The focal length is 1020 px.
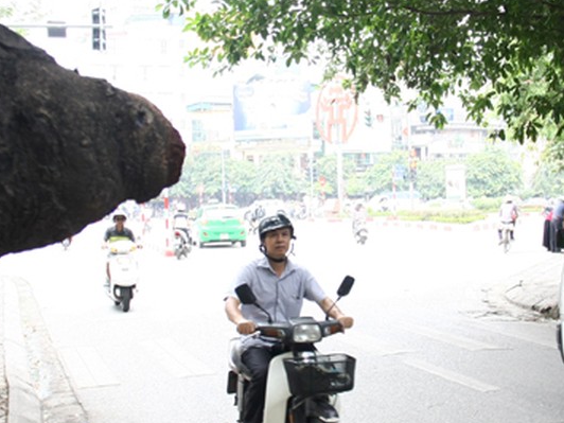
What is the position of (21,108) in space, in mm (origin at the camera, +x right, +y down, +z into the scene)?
(-543, -214, 2178)

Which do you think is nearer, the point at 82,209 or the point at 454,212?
the point at 82,209

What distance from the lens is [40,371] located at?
10.7m

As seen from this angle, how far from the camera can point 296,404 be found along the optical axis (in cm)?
549

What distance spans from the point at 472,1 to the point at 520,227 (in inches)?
1458

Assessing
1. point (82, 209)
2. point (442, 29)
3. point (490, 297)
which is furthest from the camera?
point (490, 297)

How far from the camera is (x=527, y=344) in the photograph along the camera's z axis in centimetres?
1136

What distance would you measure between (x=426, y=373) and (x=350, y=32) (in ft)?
13.5

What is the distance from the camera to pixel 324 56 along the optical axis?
46.4 ft

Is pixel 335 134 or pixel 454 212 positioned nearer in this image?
pixel 454 212

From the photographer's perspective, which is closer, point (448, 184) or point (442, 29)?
point (442, 29)

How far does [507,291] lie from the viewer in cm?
1692

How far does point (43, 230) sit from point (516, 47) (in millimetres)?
9471

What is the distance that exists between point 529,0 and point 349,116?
69.2m

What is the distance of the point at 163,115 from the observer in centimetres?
244

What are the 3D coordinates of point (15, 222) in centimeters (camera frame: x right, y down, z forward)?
(-57, 2, 223)

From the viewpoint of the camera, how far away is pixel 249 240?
145ft

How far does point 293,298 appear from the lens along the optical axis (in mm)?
6046

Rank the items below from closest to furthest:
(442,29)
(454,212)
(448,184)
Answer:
(442,29) → (454,212) → (448,184)

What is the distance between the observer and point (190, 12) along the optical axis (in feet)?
44.4

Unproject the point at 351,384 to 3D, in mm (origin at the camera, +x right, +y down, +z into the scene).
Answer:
(374, 928, 5459)

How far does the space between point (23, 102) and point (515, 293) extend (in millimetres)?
15017

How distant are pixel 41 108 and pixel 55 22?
77.9 ft
